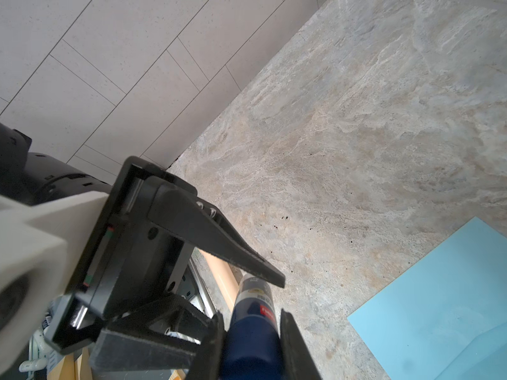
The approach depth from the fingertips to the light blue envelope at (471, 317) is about 11.2 cm.
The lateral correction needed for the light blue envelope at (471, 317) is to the right.
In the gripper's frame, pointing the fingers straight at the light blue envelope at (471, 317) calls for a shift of 27.1 cm to the right and 14.6 cm down.
